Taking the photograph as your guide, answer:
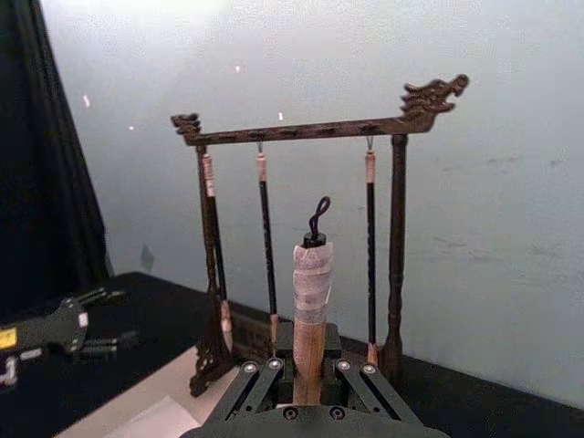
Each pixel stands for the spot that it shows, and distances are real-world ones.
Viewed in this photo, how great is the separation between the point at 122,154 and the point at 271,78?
1.610ft

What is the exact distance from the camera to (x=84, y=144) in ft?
3.171

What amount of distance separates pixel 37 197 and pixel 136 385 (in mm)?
664

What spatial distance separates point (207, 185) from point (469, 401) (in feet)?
1.356

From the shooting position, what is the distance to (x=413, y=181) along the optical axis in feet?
1.536

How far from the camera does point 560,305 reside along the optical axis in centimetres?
40.6

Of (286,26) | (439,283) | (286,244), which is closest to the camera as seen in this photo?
(439,283)

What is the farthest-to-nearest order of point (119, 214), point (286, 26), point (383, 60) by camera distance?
point (119, 214) > point (286, 26) > point (383, 60)

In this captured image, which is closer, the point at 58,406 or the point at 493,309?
the point at 493,309

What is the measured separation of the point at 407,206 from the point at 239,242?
341 millimetres

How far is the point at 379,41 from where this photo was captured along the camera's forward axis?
1.471 feet

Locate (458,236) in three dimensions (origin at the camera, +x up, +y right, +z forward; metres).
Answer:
(-0.022, 0.213, 0.453)

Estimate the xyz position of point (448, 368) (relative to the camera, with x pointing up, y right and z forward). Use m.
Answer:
(-0.211, 0.225, 0.505)

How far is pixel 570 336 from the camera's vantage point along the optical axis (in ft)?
1.339

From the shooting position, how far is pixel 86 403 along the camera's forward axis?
0.489 metres

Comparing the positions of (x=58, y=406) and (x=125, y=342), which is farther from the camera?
(x=58, y=406)

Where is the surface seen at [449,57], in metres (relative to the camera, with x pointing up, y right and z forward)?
(0.185, 0.182, 0.407)

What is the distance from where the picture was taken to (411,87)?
0.276 metres

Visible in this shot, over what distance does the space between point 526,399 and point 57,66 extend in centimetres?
120.8

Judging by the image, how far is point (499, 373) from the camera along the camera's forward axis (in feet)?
1.527

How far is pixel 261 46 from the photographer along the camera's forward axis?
1.813 feet

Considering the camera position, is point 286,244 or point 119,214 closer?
point 286,244

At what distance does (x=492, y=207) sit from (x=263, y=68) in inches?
15.15
